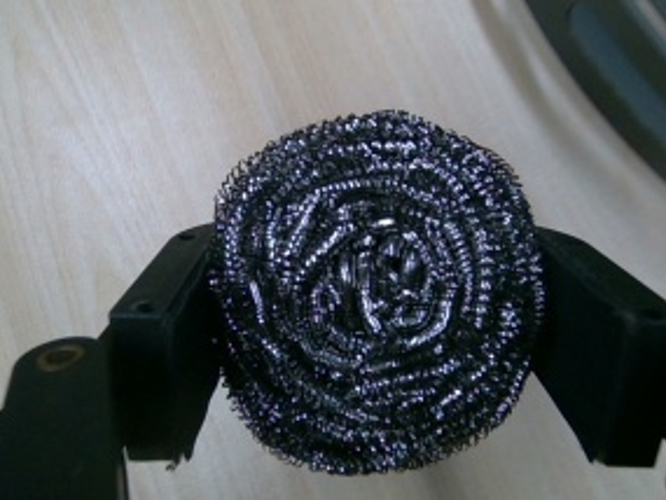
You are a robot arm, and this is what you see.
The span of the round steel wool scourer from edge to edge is 0.052 metres.
